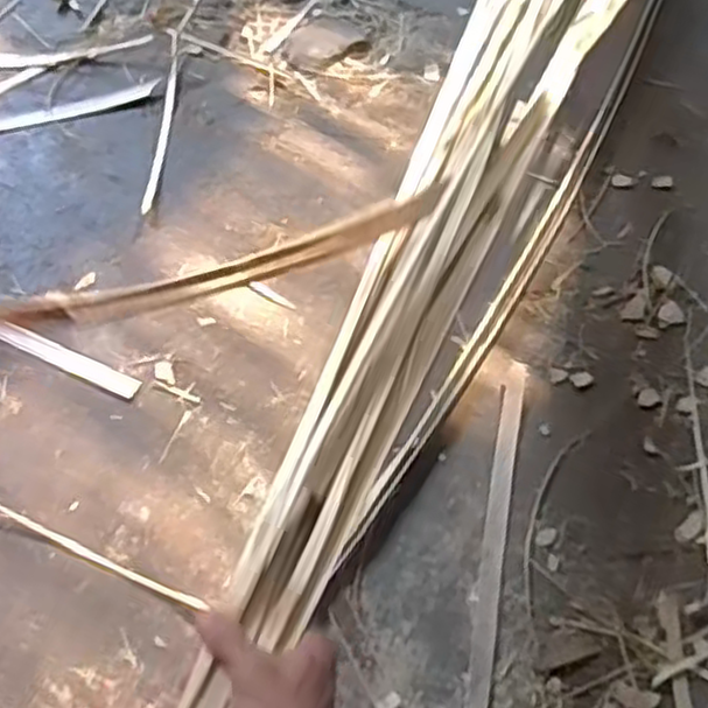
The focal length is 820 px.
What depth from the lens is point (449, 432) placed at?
0.857 metres

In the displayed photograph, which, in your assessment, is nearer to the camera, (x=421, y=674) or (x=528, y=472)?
(x=421, y=674)

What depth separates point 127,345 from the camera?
89.6 centimetres

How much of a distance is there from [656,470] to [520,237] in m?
0.288

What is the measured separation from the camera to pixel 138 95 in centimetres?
106.2

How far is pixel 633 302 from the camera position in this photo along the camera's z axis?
923mm

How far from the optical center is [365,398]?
0.579m

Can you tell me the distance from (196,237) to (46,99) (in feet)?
1.042

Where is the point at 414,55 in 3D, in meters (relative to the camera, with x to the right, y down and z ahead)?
(0.085, -0.418, 1.105)

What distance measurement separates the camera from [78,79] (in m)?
1.069

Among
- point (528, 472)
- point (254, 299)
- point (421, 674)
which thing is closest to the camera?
point (421, 674)

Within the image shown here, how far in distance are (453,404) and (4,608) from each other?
1.511 feet

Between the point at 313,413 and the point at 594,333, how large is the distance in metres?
0.438

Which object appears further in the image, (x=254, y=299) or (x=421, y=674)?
(x=254, y=299)

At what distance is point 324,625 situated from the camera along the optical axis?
2.528ft

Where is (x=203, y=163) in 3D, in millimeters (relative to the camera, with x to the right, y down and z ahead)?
(-192, -242, 1012)

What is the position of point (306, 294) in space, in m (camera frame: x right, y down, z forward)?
(-0.055, -0.070, 0.925)

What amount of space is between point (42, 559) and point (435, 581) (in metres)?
0.361

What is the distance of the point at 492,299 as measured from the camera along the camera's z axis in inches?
36.41

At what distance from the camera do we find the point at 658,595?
31.01 inches

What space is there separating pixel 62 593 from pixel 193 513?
13.2 cm

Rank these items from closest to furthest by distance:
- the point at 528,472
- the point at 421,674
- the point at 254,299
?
the point at 421,674 < the point at 528,472 < the point at 254,299
